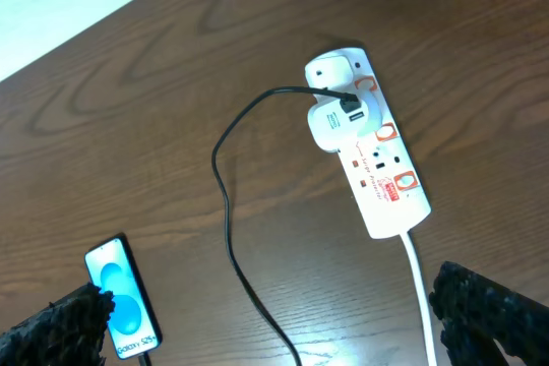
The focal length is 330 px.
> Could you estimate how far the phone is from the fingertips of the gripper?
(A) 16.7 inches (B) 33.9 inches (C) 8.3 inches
(A) 16.7 inches
